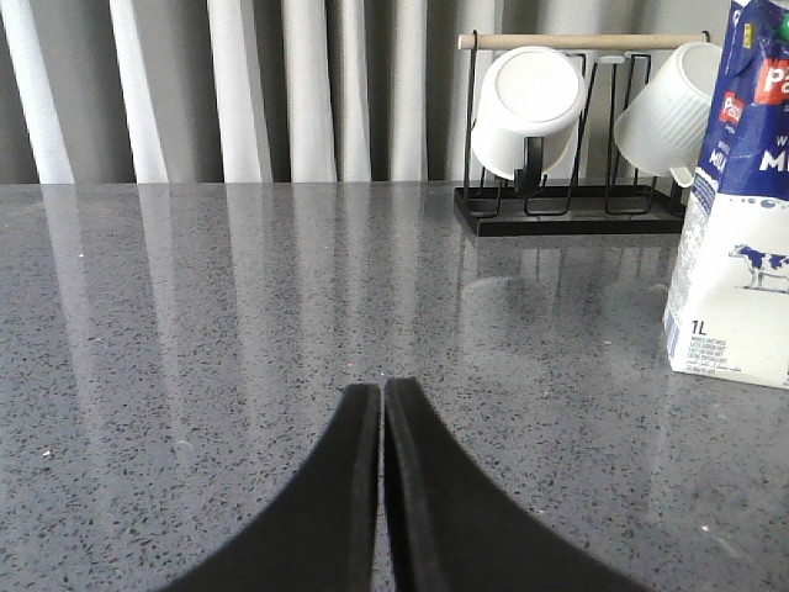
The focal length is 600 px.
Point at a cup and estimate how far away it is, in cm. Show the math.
Position in the image: (658, 132)
Endpoints: (648, 173), (680, 47)
Size in pixels = sqrt((680 - 648)**2 + (173 - 47)**2) = 130 px
Actual size ~ 11.3 cm
Depth = focal length * actual size / size in pixels = 600 * 11.3 / 130 = 52.2 cm
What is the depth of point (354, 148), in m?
0.77
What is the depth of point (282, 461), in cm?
28.5
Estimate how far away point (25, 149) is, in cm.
77.9
